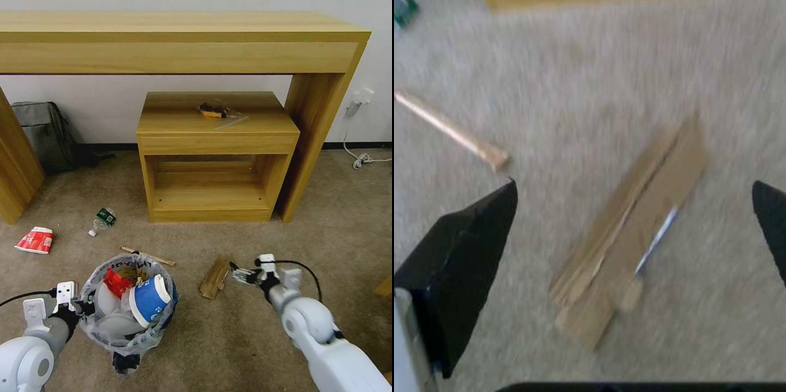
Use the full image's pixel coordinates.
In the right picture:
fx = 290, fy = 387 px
Where along the depth axis is the cardboard scrap @ 635,235, counting from the camera? Reply in plain English. -> The depth of the cardboard scrap @ 635,235 is 270 mm.
For the wooden stick @ 451,130 and the point at 469,49, which is farther from the camera? Reply in plain English. -> Between the wooden stick @ 451,130 and the point at 469,49, the more distant from the lens is the point at 469,49.
Find the depth of the point at 703,54. Reply in plain English. -> In camera coordinates, the point at 703,54 has a depth of 365 mm.
Distance of the wooden stick @ 451,130 relative to the point at 469,49? Reply in plain English. -> The direct distance between the point at 469,49 and the wooden stick @ 451,130 works out to 134 mm.
200 mm: is the point at 728,201 farther than that from the camera? -> Yes
